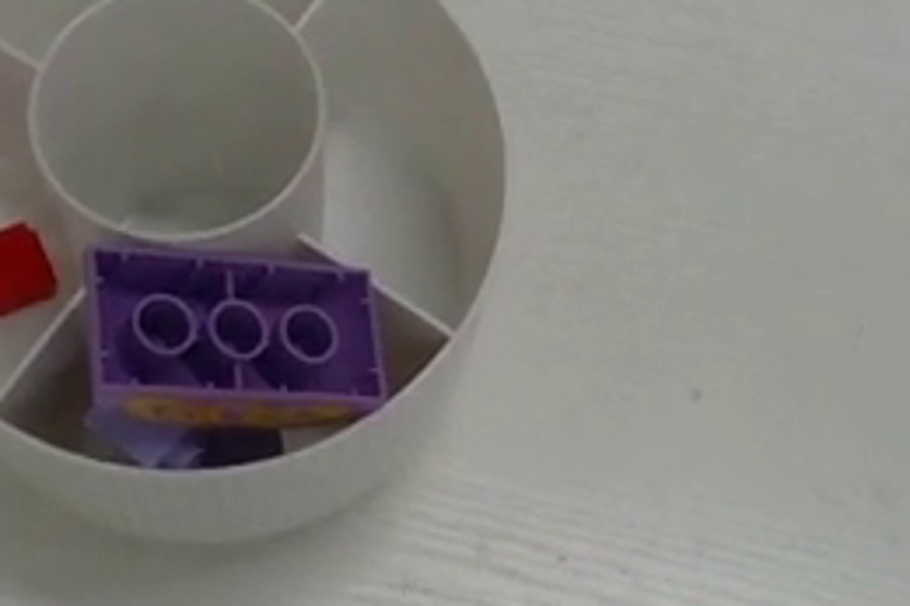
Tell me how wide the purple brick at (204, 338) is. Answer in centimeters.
It's about 4 centimeters across.
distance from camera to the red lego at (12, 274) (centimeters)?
The red lego at (12, 274) sits about 36 centimeters away.
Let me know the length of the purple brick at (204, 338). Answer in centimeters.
Best guess, 6 centimeters.
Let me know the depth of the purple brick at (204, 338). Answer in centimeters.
I'd say 29 centimeters.
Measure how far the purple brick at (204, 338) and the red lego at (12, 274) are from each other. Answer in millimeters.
The distance is about 101 millimeters.
